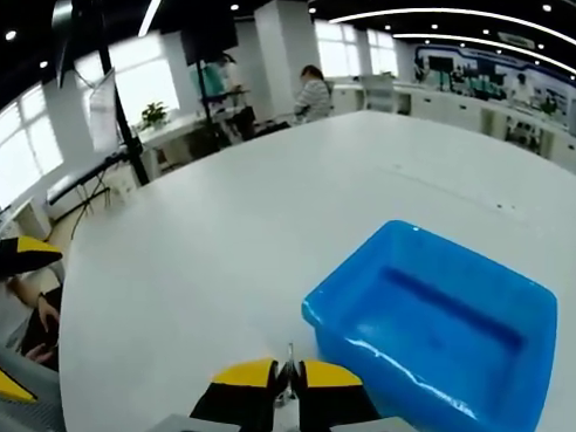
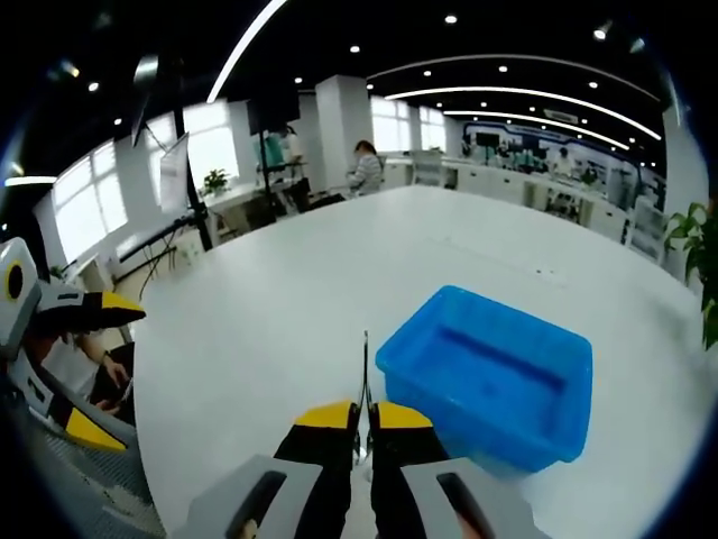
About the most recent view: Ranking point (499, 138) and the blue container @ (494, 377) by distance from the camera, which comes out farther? point (499, 138)
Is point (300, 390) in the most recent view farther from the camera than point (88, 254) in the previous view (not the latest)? no
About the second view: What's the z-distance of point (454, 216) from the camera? 0.597m
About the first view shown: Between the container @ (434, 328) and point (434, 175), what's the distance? 0.316m
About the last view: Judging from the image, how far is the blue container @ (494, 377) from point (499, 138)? 5.490m
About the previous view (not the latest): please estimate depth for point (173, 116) 3.774m
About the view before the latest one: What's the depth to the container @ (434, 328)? 0.155m
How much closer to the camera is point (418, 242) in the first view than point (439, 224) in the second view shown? 0.362m
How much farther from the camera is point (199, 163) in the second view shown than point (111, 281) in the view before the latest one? 2.660m
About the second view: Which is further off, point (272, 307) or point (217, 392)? point (272, 307)
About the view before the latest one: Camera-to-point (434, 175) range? 0.383m
